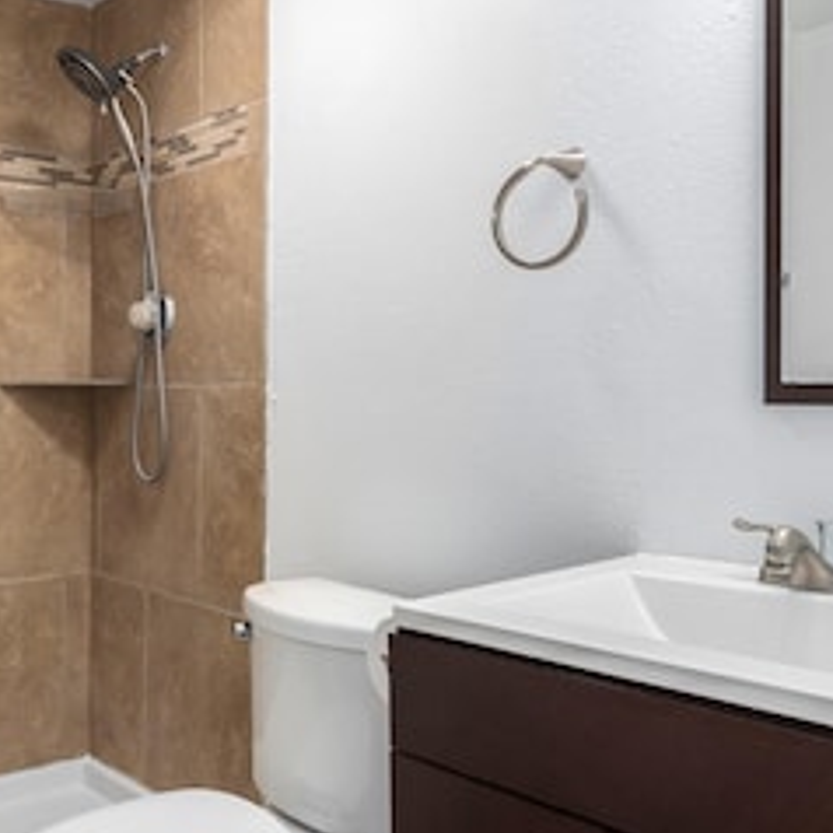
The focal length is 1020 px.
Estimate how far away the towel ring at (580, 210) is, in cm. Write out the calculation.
Edge pixels: (540, 154), (540, 272)
Real size ≈ 18.9 cm
Apparent size = 272 − 154 = 118 px
Depth = focal length × real size ÷ apparent size = 1020 × 18.9 ÷ 118 = 163.4 cm
